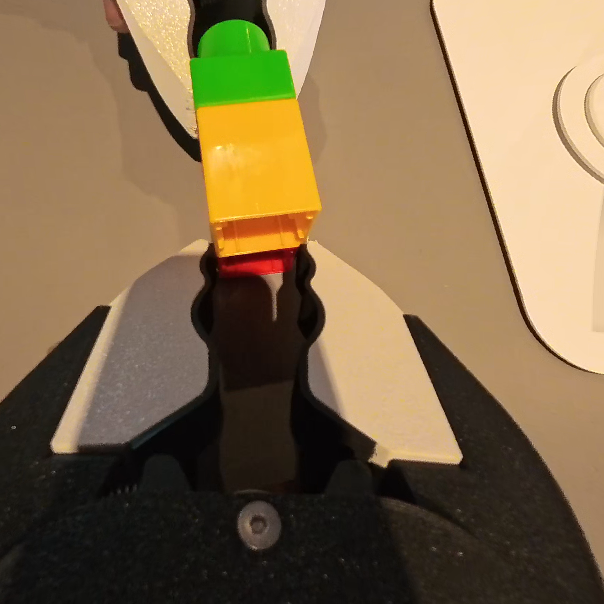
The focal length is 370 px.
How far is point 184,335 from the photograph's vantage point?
0.275ft

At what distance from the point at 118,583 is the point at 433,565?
0.129 feet

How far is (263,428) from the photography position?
148mm

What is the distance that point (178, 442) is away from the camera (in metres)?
0.070

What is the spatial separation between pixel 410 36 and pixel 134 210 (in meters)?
0.176

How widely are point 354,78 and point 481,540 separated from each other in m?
0.198

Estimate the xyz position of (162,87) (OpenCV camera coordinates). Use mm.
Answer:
(-54, -83, 127)

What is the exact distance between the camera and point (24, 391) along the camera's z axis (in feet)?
0.218

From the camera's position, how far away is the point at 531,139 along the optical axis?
19.0 centimetres

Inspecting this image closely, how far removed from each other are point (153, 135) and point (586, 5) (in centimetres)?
25.0

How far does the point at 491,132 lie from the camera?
7.41 inches

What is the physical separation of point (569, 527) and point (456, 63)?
210mm

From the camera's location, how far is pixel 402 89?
0.623 feet

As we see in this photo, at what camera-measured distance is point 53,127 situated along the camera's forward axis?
15.8cm

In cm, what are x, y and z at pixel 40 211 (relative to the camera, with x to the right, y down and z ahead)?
(-12.0, -4.2, 15.0)

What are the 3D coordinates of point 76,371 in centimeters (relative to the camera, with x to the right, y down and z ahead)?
(-4.7, 1.4, 7.2)

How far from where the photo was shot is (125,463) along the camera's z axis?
0.062 meters
